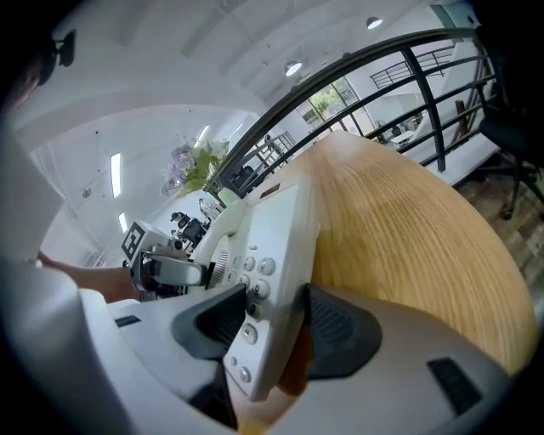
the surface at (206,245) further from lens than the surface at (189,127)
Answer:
No.
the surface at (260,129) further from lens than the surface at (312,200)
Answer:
Yes.
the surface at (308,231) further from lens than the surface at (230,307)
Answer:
Yes.
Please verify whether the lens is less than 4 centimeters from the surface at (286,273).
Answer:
No.
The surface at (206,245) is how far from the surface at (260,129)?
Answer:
65.7 centimeters.
